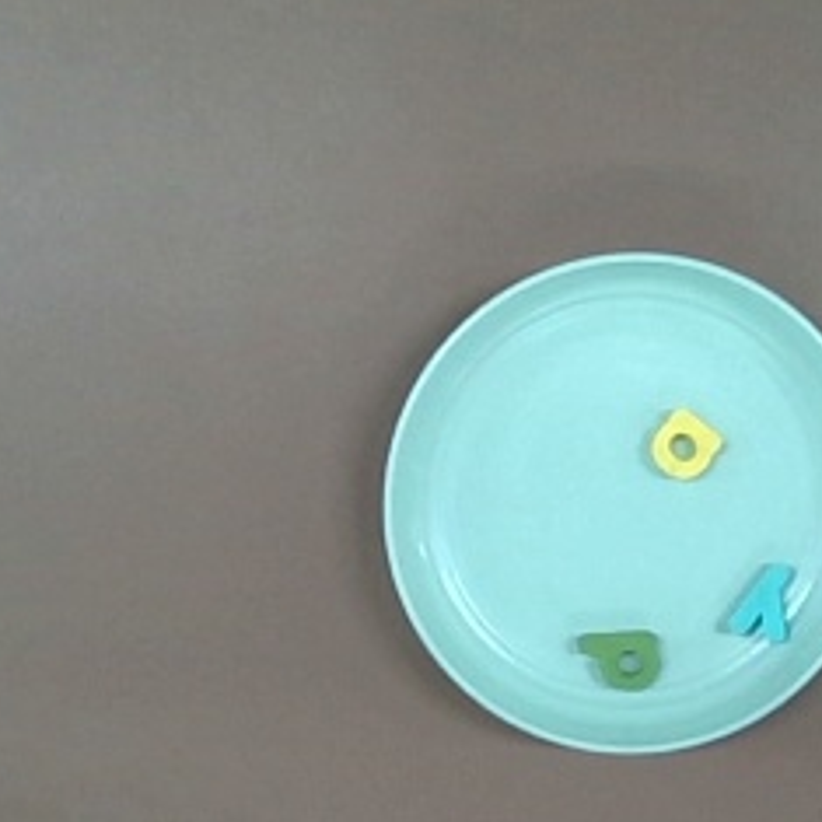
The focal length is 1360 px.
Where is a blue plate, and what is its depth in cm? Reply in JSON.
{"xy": [631, 585], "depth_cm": 56.2}
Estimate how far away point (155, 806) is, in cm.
58.4
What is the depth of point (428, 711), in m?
0.58
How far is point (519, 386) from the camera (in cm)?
54.6
